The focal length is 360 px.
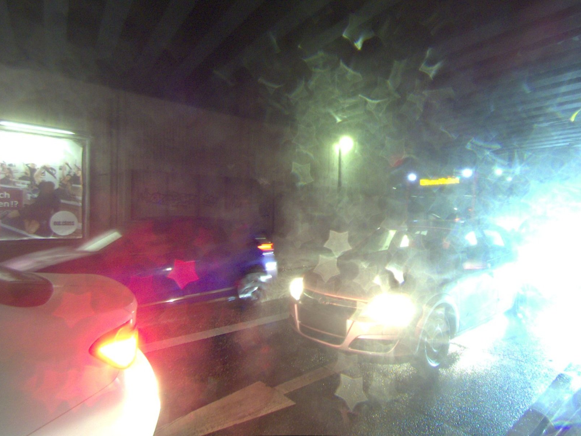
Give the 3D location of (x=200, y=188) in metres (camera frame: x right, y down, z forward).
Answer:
(-2.99, -0.94, 12.02)

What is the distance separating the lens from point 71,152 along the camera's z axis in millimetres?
9497

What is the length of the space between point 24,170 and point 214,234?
20.8ft

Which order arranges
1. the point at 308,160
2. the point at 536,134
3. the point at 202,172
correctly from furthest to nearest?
the point at 536,134, the point at 308,160, the point at 202,172

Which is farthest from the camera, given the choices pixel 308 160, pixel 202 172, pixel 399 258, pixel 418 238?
pixel 308 160

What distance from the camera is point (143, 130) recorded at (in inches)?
424

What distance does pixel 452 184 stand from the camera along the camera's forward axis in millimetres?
11757

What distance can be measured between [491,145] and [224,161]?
16.3 m

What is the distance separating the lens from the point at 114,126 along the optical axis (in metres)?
10.3

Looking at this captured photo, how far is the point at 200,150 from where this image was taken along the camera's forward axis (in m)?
12.0

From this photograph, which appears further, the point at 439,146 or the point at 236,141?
the point at 439,146

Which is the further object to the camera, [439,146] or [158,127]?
[439,146]

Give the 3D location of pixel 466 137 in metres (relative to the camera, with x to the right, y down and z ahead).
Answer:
(9.15, -4.03, 18.52)

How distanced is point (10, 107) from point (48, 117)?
761mm

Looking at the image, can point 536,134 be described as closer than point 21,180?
No

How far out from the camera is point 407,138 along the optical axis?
1922cm

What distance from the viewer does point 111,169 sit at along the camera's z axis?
33.6ft

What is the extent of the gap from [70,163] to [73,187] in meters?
0.61

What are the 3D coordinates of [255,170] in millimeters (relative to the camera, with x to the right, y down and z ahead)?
(-1308, -1697, 13448)

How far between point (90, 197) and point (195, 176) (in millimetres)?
3179

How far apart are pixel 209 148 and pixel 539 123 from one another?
13568mm

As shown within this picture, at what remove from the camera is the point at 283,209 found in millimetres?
14451

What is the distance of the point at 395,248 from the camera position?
220 inches
